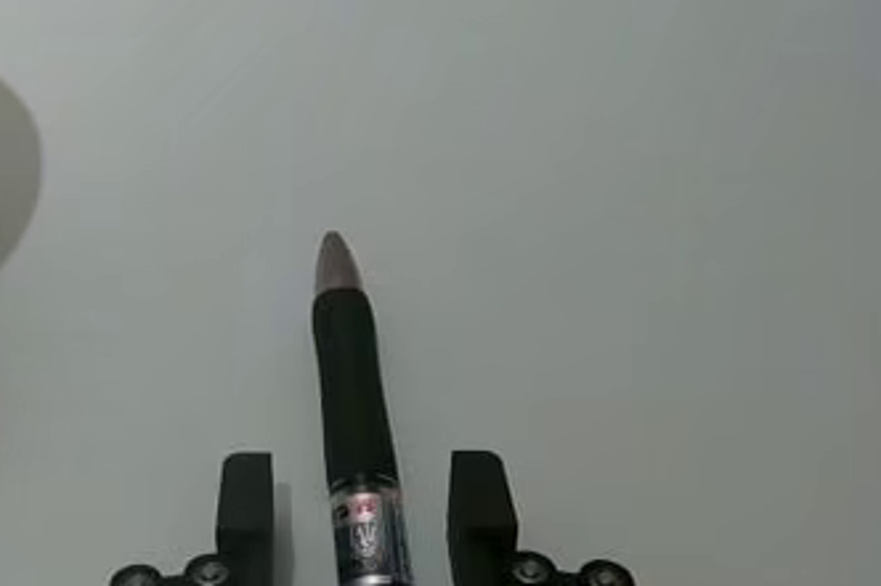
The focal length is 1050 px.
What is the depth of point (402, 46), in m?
0.254
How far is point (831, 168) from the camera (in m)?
0.233
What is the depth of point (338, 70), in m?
0.249
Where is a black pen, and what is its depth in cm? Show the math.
Pixel: (364, 497)
Edges: (328, 474), (397, 466)
Size in pixels = sqrt((397 - 328)**2 + (474 - 466)**2) = 69 px
True size ~ 1.2 cm
Distance from the camera = focal length * true size / size in pixels = 1050 * 1.2 / 69 = 18.3 cm
